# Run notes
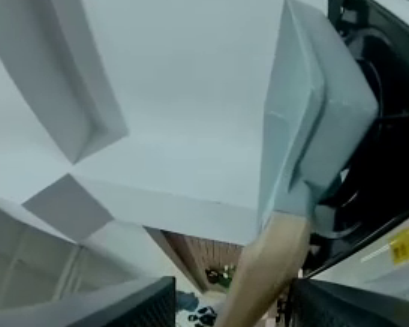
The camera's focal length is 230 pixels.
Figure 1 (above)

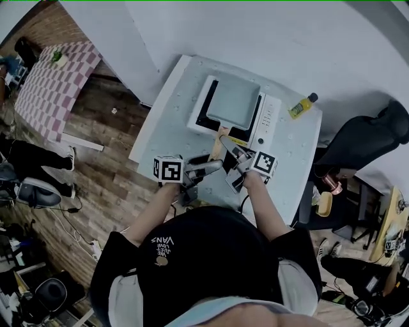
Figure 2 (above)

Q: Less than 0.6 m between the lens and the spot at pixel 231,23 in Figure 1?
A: Yes
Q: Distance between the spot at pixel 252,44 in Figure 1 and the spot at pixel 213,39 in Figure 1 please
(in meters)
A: Roughly 0.082 m in a straight line.
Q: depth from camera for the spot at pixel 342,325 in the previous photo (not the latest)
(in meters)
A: It's 0.053 m away.
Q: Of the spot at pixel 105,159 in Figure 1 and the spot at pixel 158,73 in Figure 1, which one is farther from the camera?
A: I'd go with the spot at pixel 105,159 in Figure 1.
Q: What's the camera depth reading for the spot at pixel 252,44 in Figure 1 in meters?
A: It's roughly 0.434 m from the lens.
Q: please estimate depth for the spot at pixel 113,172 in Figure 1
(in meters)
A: Roughly 0.670 m.
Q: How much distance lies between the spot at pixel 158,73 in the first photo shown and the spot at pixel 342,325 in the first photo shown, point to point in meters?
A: Estimated: 0.582 m.
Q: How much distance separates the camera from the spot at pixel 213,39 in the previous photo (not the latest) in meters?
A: Depth: 0.445 m.
